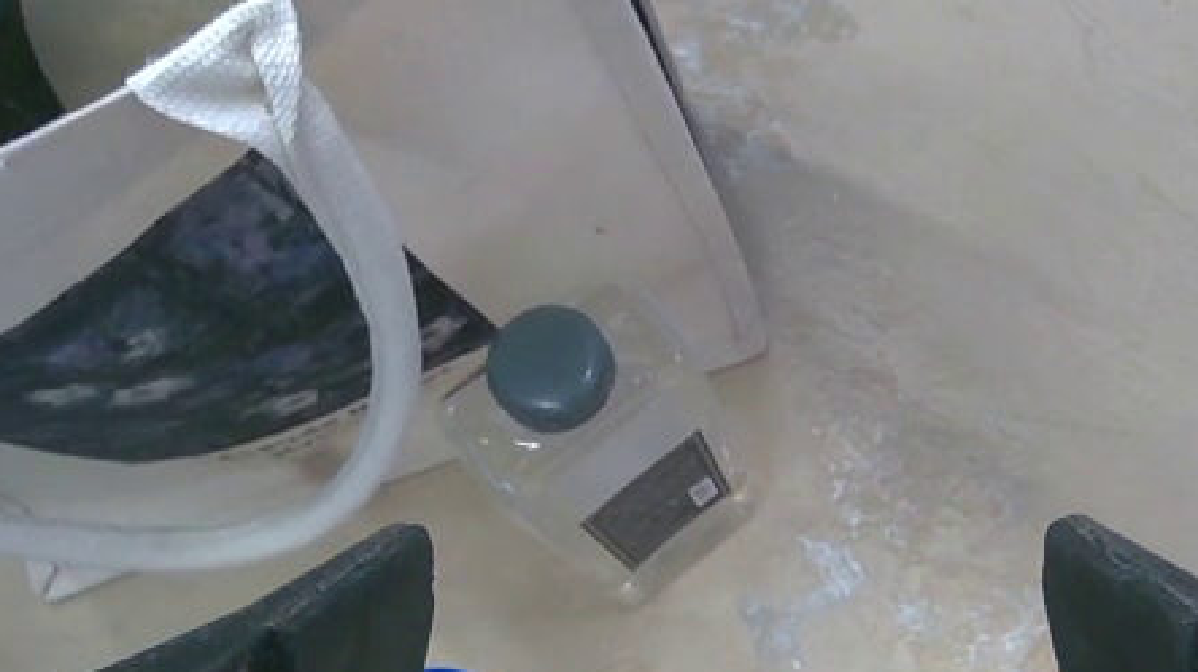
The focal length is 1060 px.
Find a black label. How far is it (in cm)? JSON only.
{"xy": [681, 484], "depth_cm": 37.7}
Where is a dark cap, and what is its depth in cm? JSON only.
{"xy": [549, 368], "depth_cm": 29.9}
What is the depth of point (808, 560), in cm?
45.4
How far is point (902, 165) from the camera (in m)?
0.517
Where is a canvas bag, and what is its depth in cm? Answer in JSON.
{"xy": [117, 327], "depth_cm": 29.7}
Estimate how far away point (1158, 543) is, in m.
0.437
